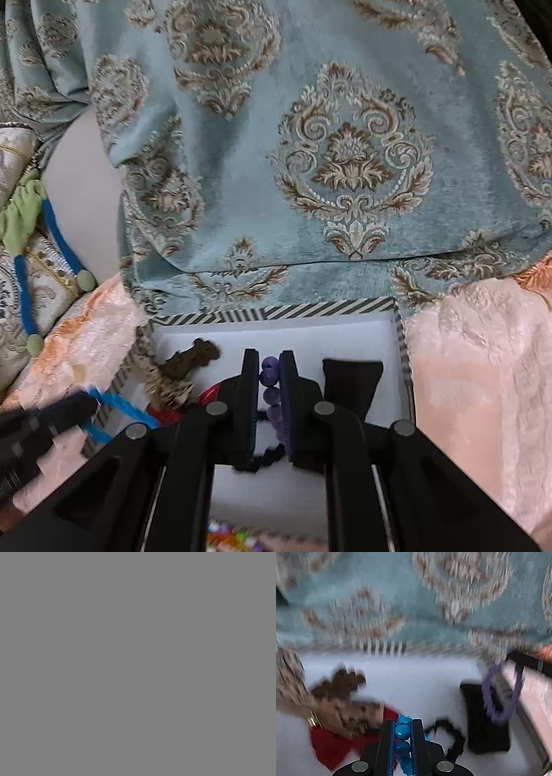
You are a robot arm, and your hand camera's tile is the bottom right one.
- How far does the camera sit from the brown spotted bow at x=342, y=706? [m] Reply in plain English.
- The range from the camera to the brown spotted bow at x=342, y=706 is 0.192 m.
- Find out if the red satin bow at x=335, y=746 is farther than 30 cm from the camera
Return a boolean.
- false
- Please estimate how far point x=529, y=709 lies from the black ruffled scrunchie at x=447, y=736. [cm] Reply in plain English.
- A straight line from point x=529, y=709 to the black ruffled scrunchie at x=447, y=736 would be 17.9 cm long.
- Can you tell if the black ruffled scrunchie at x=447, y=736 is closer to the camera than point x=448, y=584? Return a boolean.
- true
